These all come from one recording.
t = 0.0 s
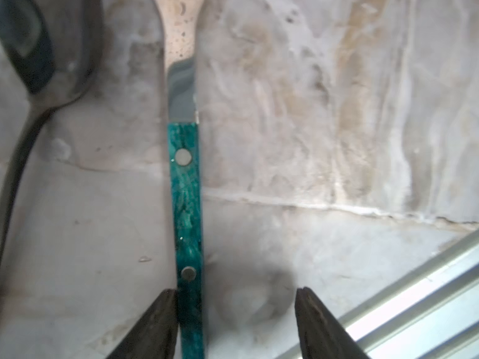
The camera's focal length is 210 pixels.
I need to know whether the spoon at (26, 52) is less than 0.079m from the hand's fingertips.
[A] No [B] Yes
A
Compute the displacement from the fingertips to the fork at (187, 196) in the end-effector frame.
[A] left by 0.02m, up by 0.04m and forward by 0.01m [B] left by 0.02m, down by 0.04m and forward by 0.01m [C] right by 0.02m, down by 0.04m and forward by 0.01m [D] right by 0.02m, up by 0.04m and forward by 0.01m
A
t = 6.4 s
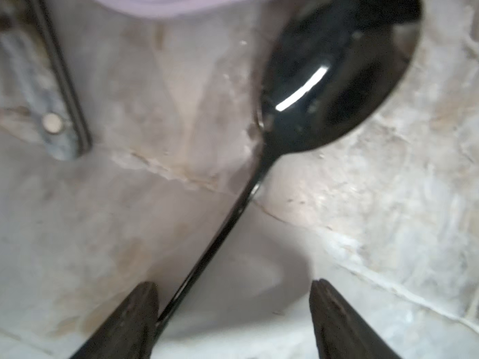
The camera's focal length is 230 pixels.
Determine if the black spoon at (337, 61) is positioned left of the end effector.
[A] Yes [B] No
B
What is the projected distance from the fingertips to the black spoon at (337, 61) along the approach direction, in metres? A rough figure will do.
0.01m
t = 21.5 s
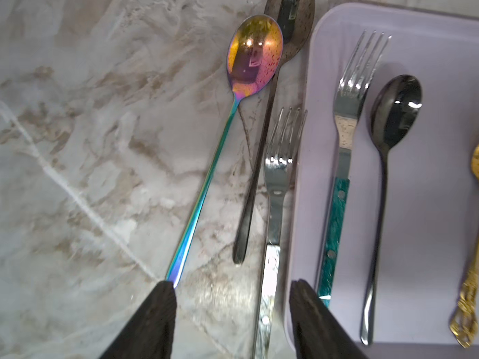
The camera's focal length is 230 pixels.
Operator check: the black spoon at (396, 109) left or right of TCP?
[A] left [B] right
B
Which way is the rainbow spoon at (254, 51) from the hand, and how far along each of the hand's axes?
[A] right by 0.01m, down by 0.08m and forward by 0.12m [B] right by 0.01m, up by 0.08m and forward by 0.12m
B
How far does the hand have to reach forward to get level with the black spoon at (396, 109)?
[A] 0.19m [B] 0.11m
B
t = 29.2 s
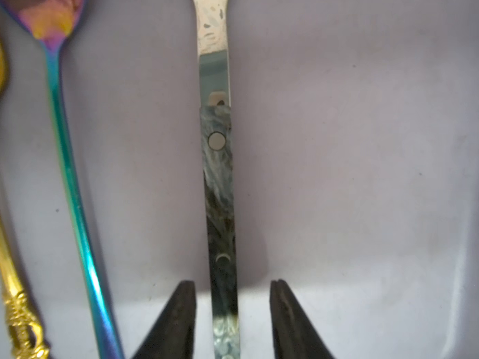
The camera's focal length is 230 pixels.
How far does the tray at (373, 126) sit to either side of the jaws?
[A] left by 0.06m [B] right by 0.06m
B
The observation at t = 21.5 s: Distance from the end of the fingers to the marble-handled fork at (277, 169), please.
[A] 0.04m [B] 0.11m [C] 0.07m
B
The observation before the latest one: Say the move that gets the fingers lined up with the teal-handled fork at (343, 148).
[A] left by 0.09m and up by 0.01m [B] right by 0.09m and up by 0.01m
B
